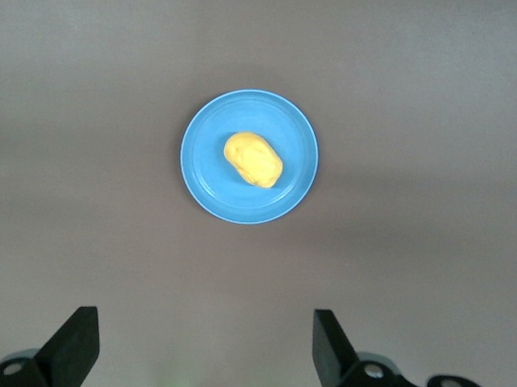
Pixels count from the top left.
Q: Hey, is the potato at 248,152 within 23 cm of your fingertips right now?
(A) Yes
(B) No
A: (B)
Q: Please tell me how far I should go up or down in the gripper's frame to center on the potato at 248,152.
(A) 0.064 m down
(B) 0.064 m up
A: (B)
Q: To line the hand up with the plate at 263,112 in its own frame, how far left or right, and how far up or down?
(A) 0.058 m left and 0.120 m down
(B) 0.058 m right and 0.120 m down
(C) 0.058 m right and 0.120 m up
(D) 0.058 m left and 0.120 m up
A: (C)
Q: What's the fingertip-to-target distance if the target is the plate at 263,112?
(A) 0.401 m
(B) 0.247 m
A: (A)
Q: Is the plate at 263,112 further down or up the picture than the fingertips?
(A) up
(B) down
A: (A)
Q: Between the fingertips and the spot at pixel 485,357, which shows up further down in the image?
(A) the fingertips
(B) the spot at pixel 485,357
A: (B)
